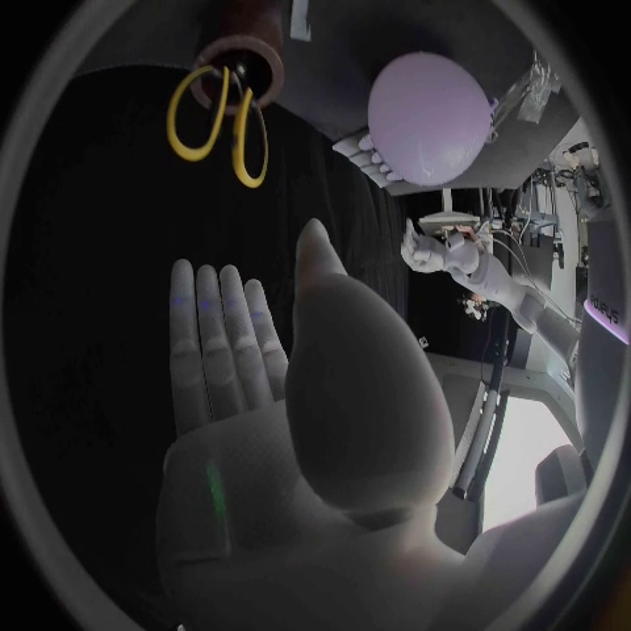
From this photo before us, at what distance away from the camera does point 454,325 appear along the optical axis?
2.31 metres

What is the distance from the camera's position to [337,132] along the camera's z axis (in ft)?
1.08

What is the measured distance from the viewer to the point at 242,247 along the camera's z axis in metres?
0.55

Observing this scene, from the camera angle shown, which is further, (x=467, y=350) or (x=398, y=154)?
(x=467, y=350)

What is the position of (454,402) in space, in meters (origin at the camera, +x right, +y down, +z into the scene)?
(1.739, 0.873, 1.643)

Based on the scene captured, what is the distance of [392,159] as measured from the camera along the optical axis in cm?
20.6

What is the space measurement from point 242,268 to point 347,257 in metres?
0.74

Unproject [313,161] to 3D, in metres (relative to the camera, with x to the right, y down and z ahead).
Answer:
(0.010, -0.618, 0.770)

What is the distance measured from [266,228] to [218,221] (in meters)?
0.18

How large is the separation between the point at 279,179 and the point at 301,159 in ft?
0.61

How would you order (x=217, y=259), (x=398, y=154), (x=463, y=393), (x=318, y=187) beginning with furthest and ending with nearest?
1. (x=463, y=393)
2. (x=318, y=187)
3. (x=217, y=259)
4. (x=398, y=154)

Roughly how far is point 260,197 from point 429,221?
1614 millimetres

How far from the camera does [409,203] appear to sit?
96.21 inches

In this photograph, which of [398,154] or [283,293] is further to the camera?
[283,293]

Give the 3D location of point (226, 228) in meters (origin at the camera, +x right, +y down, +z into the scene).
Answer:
(-0.266, -0.215, 0.493)

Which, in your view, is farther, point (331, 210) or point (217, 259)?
point (331, 210)

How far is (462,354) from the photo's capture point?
7.369 feet

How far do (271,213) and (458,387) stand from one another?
2664 millimetres

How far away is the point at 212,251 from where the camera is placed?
1.535ft

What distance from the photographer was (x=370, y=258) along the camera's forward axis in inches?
55.24

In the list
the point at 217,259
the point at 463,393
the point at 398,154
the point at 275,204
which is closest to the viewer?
the point at 398,154

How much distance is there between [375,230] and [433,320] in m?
1.96

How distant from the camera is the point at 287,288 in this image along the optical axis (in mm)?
718
